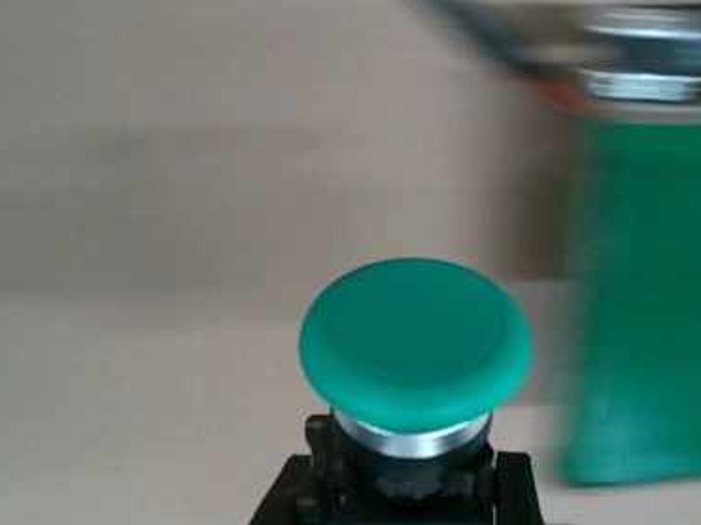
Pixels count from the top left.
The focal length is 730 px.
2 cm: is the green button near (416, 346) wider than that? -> Yep
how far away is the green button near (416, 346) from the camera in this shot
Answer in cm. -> Approx. 12.1 cm
